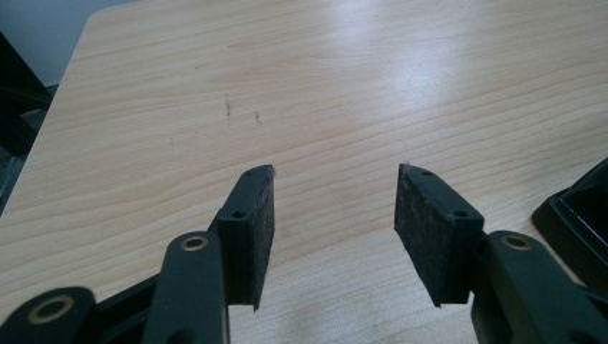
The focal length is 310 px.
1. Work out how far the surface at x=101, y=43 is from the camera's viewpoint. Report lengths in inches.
About 13 in
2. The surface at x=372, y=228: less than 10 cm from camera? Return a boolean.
False
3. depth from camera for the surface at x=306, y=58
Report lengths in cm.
About 28 cm
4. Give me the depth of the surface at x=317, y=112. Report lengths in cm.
About 23 cm
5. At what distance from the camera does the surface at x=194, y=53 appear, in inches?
About 12 in
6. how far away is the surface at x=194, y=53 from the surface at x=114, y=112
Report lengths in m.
About 0.10 m
